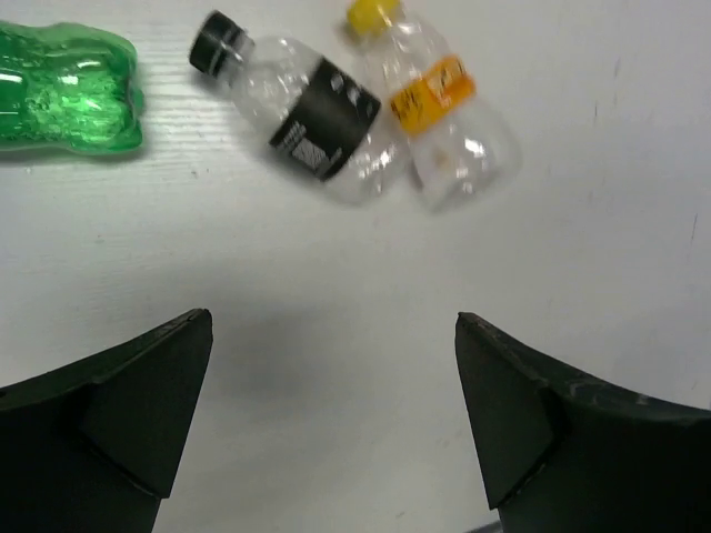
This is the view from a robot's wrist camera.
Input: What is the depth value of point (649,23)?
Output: About 36.7 centimeters.
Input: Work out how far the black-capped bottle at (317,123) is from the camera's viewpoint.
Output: Depth: 23.4 centimeters.
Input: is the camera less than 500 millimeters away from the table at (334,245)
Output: Yes
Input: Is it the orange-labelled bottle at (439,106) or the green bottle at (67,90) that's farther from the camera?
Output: Looks like the orange-labelled bottle.
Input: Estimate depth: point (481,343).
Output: It's roughly 12.0 centimeters from the lens.
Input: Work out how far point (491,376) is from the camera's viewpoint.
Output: I'd say 11.1 centimeters.
